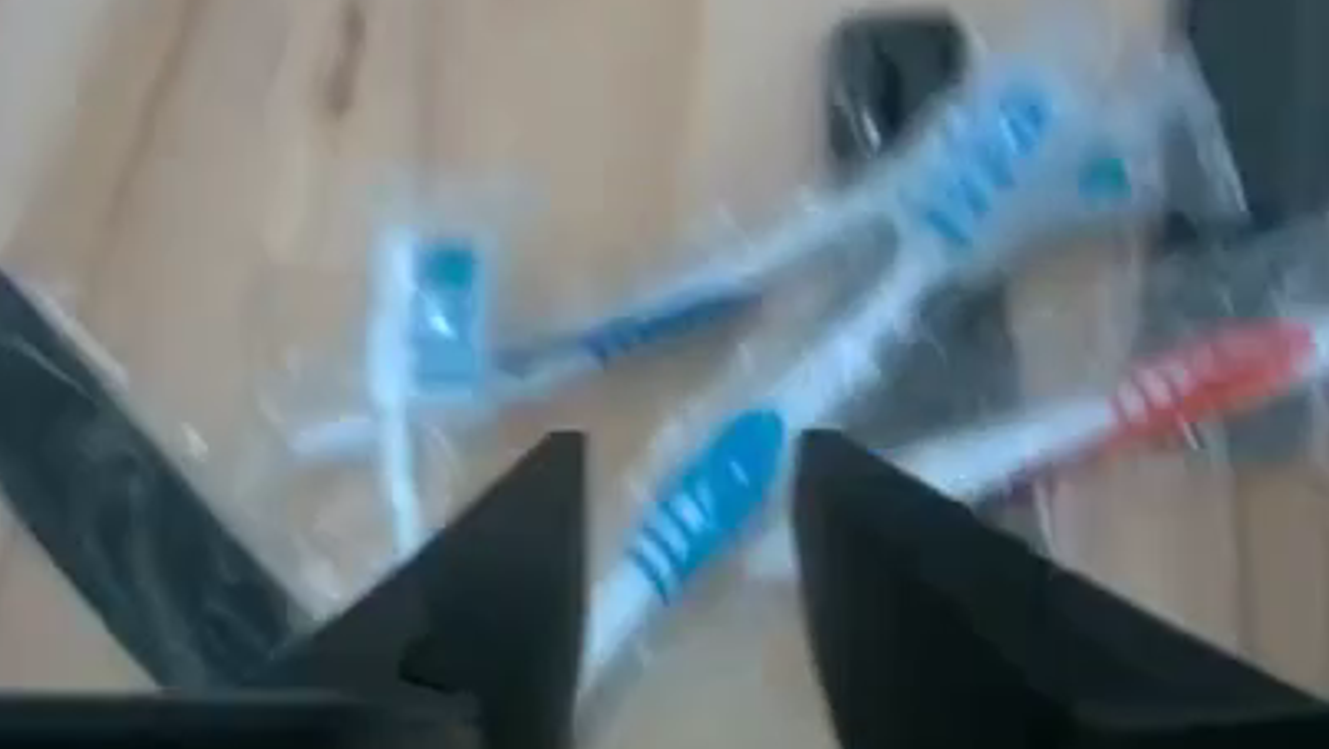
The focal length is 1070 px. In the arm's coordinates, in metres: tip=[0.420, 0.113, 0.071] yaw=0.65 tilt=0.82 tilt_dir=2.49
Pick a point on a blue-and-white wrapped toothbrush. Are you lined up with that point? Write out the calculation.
Blue-and-white wrapped toothbrush: at (710, 486)
Spot straight below the gripper: (804, 592)
Offset right in the image: about -0.012 m
Offset up in the image: about 0.015 m
Image right, in the arm's axes = (cos(yaw), sin(yaw)) = (cos(0.65), sin(0.65)) = (0.796, 0.605)
Image up, in the arm's axes = (-sin(yaw), cos(yaw)) = (-0.605, 0.796)
Move = offset right * image right + offset up * image up = -0.012 * (0.796, 0.605) + 0.015 * (-0.605, 0.796) = (-0.019, 0.005) m
Target = tip + move = (0.420, 0.113) + (-0.019, 0.005) = (0.401, 0.118) m
Length of the move = sqrt((-0.019)^2 + 0.005^2) = 0.01965 m
Lined up (within 0.02 m)? 0.01965 < 0.02, so yes
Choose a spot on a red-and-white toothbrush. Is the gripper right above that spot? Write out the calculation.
Red-and-white toothbrush: at (1198, 377)
Spot straight below the gripper: (804, 592)
Offset right in the image: about 0.067 m
Offset up in the image: about 0.031 m
Image right, in the arm's axes = (cos(yaw), sin(yaw)) = (cos(0.65), sin(0.65)) = (0.796, 0.605)
Image up, in the arm's axes = (-sin(yaw), cos(yaw)) = (-0.605, 0.796)
Move = offset right * image right + offset up * image up = 0.067 * (0.796, 0.605) + 0.031 * (-0.605, 0.796) = (0.035, 0.065) m
Target = tip + move = (0.420, 0.113) + (0.035, 0.065) = (0.455, 0.178) m
Length of the move = sqrt(0.035^2 + 0.065^2) = 0.074 m
Lined up (within 0.02 m)? 0.074 >= 0.02, so no
